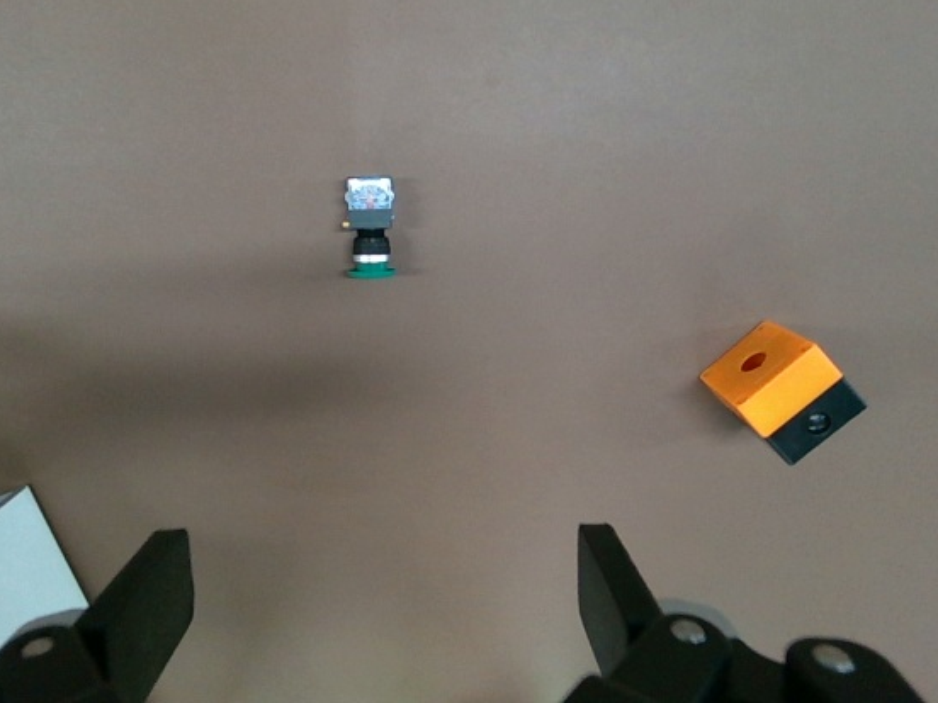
**Which way would a fan aimed from the green-capped button at (372, 236) at the orange block at (782, 389) push the air, right or left as seen by the camera?**
Right.

**Seen from the camera, does reaching the green-capped button at (372, 236) from its left put the hand between the orange block at (782, 389) and the green-capped button at (372, 236)?**
No.

